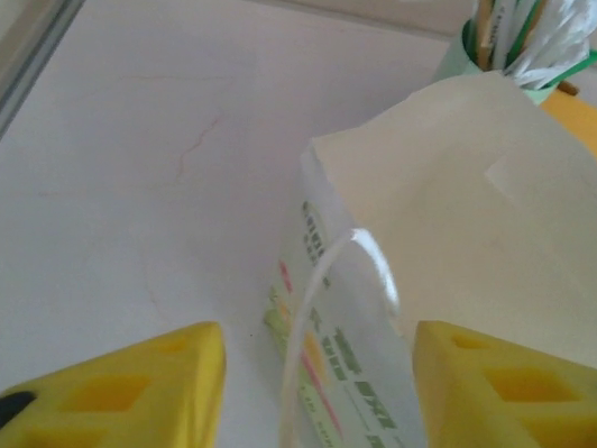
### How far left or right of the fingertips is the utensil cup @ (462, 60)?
0.131 metres right, more or less.

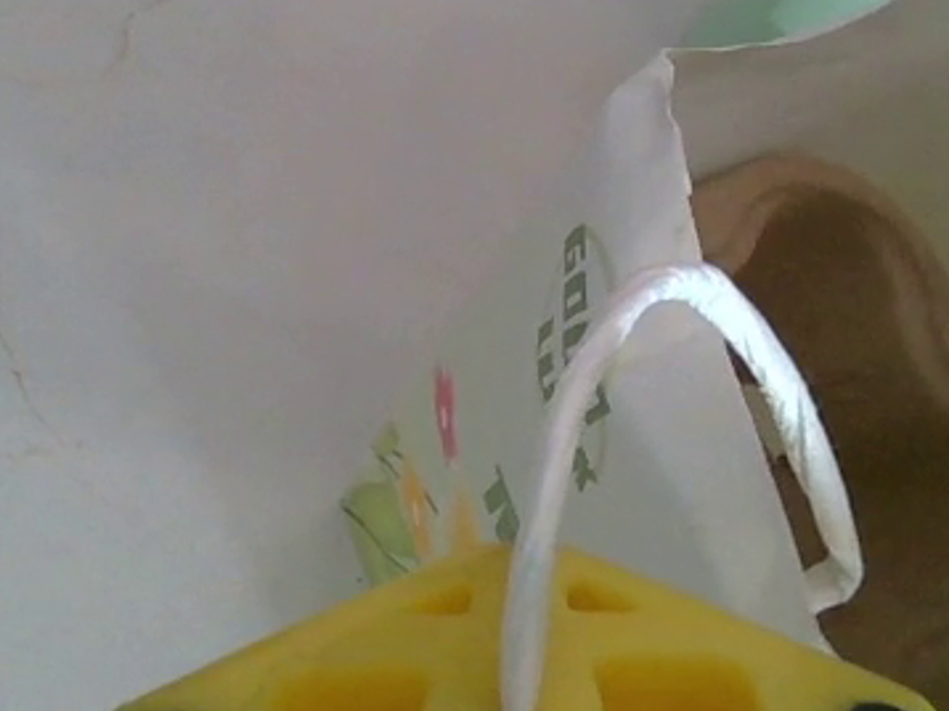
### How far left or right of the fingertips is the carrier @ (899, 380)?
0.080 metres right, more or less.

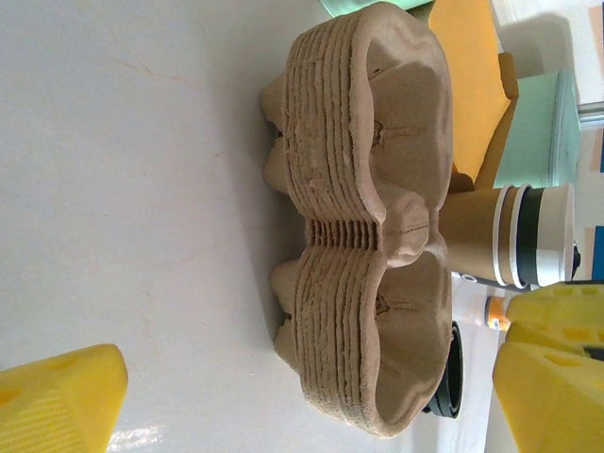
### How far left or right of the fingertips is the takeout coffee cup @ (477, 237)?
0.138 metres right, more or less.

